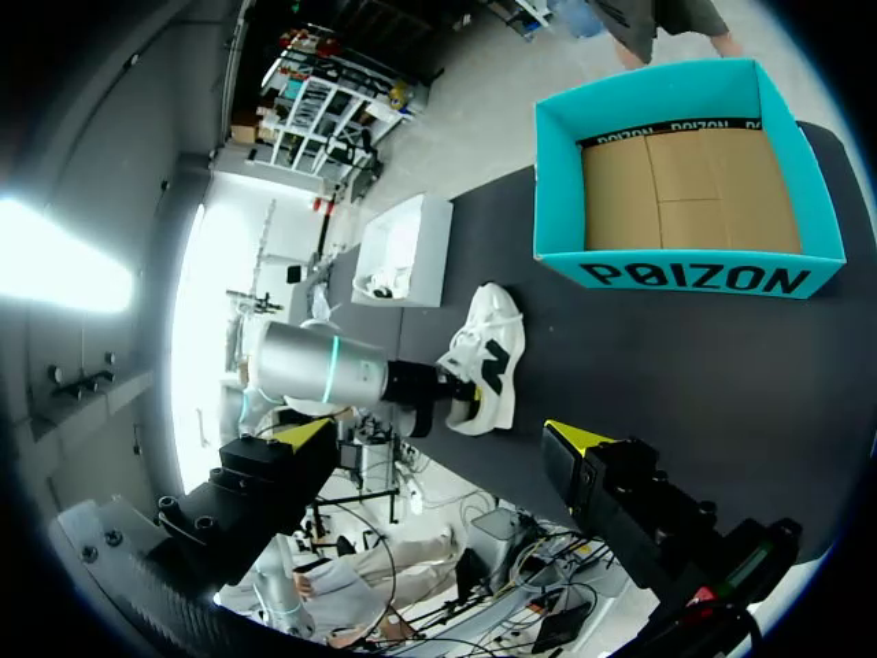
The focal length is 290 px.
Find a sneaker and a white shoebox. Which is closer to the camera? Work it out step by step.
Sneaker: pixel (485, 350), depth ≈ 50.2 cm
White shoebox: pixel (403, 240), depth ≈ 90.9 cm
Depths: 50.2 < 90.9
Closer: sneaker
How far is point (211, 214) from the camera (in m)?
3.549
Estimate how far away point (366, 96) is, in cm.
252.3
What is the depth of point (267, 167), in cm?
403.7
